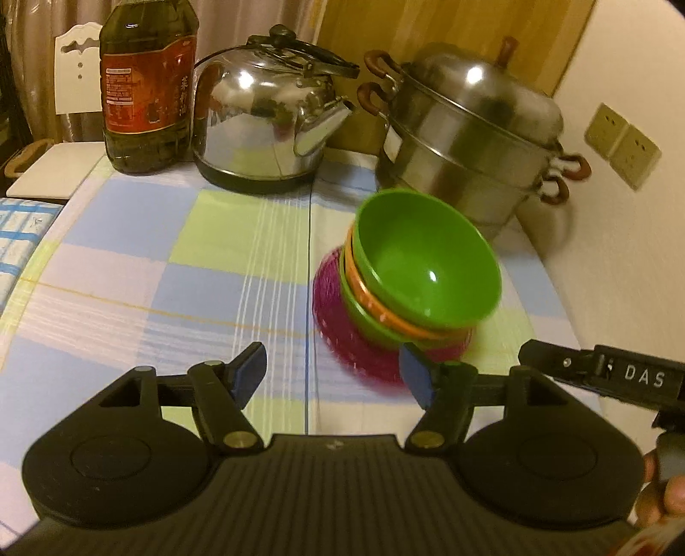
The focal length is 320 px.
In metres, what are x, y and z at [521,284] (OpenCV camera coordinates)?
(0.325, 0.025, 0.486)

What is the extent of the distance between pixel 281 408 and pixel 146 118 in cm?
42.9

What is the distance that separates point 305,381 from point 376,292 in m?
0.132

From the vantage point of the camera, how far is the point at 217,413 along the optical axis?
0.069 metres

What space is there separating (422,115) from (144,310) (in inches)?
16.51

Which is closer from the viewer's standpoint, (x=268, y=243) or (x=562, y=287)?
(x=268, y=243)

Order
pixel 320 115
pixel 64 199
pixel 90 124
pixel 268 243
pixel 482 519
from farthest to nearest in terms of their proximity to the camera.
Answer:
pixel 90 124 > pixel 64 199 > pixel 268 243 > pixel 320 115 > pixel 482 519

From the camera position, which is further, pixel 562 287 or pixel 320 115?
pixel 562 287

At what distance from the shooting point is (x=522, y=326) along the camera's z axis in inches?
16.57

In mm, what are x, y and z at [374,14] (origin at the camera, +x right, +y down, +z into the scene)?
(70, -441, 416)

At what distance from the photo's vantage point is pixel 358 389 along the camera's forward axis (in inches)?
12.32

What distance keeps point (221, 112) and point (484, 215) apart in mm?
410

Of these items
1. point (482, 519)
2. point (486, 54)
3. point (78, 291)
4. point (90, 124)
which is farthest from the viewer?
point (90, 124)

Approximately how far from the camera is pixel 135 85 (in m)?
0.322

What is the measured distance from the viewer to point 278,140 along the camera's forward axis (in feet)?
1.387

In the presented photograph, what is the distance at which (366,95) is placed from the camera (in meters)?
0.451

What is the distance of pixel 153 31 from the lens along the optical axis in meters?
0.279

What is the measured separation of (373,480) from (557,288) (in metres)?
0.626

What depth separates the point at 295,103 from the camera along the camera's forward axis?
15.49 inches

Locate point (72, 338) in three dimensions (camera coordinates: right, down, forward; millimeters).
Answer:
(-284, 74, 254)

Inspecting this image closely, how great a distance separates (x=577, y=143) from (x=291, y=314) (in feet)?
2.033

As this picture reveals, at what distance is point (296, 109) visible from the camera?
0.398m
